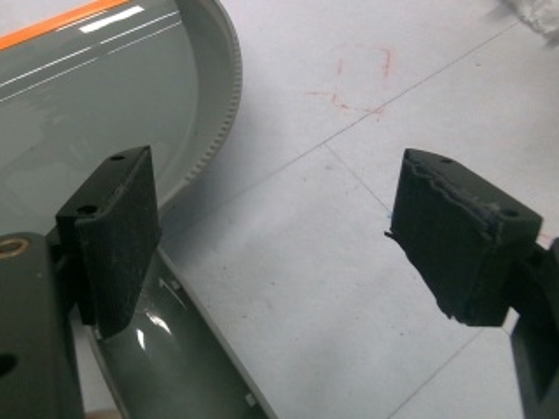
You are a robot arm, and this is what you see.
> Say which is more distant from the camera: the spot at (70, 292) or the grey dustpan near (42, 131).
The grey dustpan near (42, 131) is deeper.
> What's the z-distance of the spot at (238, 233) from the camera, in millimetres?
145 mm.
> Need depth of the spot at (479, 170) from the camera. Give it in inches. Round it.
Looks like 7 in.
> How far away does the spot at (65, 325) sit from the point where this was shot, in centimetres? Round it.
6 cm from the camera.
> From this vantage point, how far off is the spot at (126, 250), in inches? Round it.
Roughly 3 in.
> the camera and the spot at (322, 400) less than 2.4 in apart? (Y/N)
N
